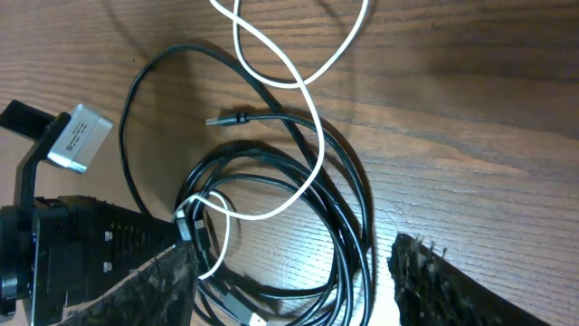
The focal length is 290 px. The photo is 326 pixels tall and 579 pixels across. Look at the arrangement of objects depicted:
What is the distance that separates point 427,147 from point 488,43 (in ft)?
0.206

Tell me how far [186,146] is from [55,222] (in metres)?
0.118

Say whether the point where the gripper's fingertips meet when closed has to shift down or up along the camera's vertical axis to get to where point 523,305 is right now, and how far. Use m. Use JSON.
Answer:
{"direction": "down", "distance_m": 0.042}

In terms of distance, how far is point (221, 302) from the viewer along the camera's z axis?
0.247 m

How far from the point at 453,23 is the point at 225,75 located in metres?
0.163

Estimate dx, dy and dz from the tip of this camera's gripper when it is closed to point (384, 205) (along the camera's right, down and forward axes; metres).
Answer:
(0.063, -0.007, 0.091)

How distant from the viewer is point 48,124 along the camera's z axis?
19.8 centimetres

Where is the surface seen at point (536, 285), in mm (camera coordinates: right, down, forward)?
(130, 65, 152)

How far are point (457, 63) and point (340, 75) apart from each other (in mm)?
68

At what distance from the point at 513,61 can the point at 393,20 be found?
6.8cm

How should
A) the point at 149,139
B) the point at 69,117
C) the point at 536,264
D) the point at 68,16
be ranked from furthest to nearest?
the point at 68,16 > the point at 149,139 > the point at 69,117 > the point at 536,264

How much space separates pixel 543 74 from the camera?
14.6cm

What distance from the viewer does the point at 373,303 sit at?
0.193 metres

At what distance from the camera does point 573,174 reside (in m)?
0.143

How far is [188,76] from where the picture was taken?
0.850ft

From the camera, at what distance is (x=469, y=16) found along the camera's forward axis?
159 millimetres

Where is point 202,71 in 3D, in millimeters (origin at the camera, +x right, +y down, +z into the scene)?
(-72, -78, 251)

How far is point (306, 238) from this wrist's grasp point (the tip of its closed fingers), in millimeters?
122

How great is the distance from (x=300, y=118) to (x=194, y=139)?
0.353ft

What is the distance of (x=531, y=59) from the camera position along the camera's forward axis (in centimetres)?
14.8

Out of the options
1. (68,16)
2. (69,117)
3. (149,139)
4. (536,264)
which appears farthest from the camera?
(68,16)

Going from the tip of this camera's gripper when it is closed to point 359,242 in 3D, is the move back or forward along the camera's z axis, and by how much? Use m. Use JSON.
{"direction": "forward", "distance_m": 0.094}

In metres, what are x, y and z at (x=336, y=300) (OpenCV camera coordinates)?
(0.033, 0.091, 0.193)

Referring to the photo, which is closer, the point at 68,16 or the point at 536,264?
the point at 536,264

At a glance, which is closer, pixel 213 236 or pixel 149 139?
pixel 213 236

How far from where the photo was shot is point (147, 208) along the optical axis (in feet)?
0.973

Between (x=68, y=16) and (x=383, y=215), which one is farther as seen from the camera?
(x=68, y=16)
